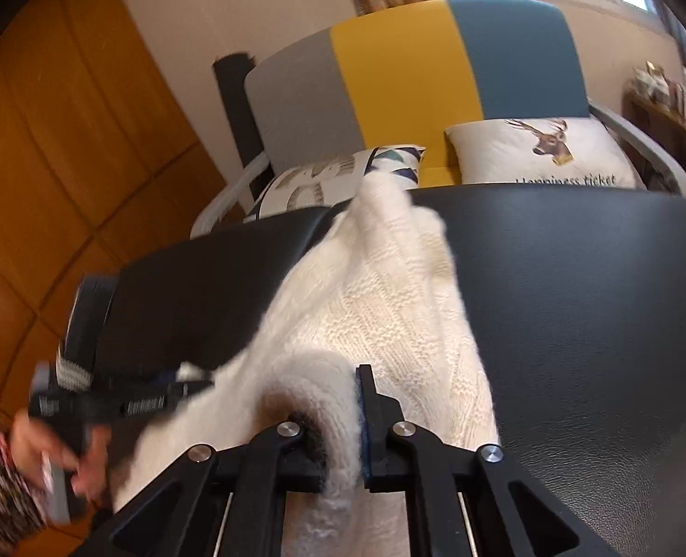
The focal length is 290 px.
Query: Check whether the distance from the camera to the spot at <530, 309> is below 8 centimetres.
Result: no
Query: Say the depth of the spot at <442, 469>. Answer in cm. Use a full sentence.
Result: Along the camera's viewing axis, the spot at <442, 469> is 5.7 centimetres out.
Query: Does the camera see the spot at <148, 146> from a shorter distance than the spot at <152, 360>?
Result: no
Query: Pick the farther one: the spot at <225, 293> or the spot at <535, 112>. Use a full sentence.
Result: Of the spot at <225, 293> and the spot at <535, 112>, the one farther from the camera is the spot at <535, 112>.
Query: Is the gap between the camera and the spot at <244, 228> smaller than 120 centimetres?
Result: yes
